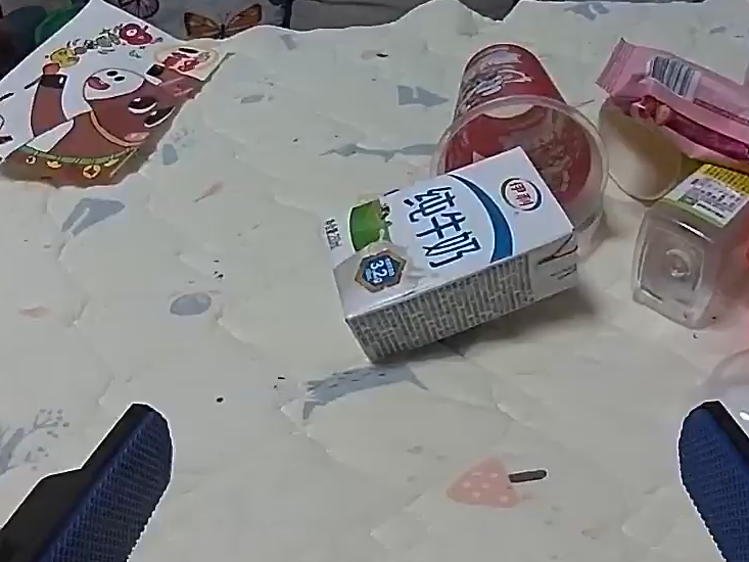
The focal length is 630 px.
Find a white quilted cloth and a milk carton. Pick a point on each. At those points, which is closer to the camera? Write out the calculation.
White quilted cloth: at (381, 519), depth: about 22.3 cm
Milk carton: at (453, 259), depth: about 27.1 cm
Comparison: 22.3 < 27.1
Closer: white quilted cloth
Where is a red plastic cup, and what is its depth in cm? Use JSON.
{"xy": [518, 133], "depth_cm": 30.7}
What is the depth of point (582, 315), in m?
0.305
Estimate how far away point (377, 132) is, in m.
0.472
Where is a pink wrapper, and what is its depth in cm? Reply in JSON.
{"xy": [693, 110], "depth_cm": 30.9}
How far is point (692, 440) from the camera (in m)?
0.103
